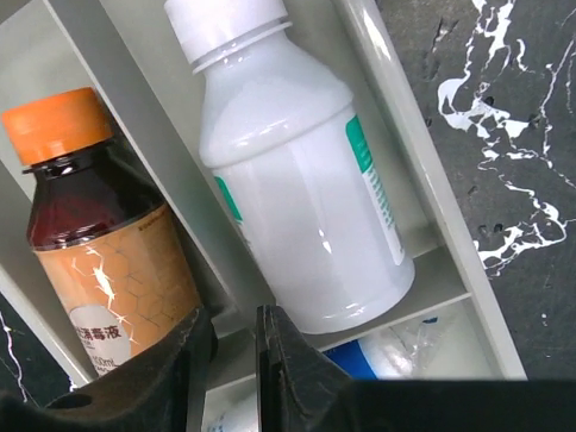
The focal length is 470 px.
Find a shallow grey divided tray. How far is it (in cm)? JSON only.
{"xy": [400, 126], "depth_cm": 12.4}
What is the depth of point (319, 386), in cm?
8.0
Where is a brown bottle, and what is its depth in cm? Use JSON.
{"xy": [104, 269], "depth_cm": 13.8}
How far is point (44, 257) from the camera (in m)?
0.140
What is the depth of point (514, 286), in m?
0.172
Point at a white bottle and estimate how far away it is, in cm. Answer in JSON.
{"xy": [293, 173], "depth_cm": 12.2}
